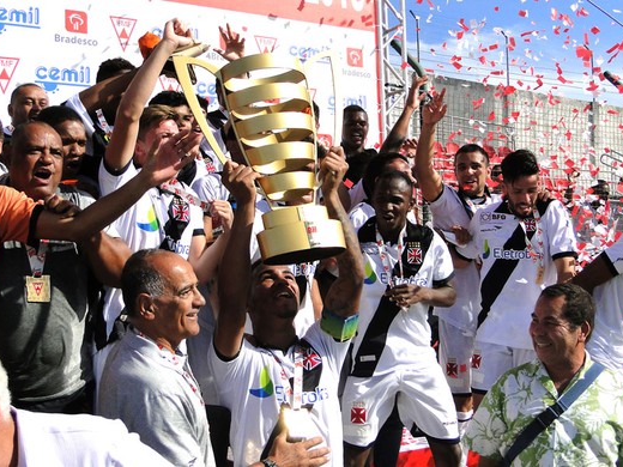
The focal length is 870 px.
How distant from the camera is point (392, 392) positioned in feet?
16.1

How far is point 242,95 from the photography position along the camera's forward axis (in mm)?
3105

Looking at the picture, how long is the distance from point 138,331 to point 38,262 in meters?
0.50

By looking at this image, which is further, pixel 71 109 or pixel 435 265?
pixel 435 265

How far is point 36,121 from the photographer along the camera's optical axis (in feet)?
11.8

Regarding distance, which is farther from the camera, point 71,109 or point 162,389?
point 71,109

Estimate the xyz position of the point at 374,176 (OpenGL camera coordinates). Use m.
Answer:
(0.40, 0.36, -5.47)

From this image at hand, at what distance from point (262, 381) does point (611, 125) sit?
12.1 meters

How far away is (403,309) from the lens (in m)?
4.98

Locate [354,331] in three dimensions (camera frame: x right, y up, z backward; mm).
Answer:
(195, -449, -3993)

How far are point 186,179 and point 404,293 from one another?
1376mm

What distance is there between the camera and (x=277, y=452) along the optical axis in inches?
121

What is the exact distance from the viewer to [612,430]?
355 cm

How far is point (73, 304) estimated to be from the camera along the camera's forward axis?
10.4 ft

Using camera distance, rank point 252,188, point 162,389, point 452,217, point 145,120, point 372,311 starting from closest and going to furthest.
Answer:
point 162,389, point 252,188, point 145,120, point 372,311, point 452,217

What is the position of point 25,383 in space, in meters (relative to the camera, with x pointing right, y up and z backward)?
(-1.00, -0.53, -3.02)

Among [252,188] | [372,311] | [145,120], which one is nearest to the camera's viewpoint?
[252,188]

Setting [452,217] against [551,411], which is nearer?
[551,411]

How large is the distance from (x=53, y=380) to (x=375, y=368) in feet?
7.36

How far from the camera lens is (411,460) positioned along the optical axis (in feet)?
18.1

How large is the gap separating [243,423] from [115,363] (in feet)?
3.27

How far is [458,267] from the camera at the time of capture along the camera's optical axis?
6.24 metres

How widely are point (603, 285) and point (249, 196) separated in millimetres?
2699
